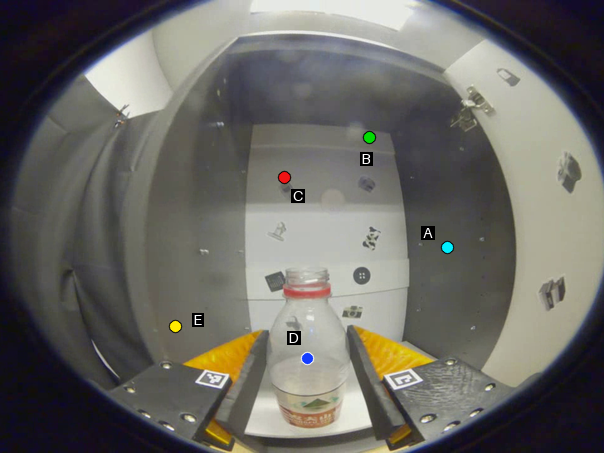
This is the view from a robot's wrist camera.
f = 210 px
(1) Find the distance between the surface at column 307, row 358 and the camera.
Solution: 0.099 m
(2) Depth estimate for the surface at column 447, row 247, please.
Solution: 0.303 m
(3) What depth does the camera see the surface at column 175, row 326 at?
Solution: 0.110 m
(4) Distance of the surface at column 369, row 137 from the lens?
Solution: 0.487 m
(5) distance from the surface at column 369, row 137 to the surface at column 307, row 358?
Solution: 0.569 m
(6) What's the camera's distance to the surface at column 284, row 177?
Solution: 0.449 m
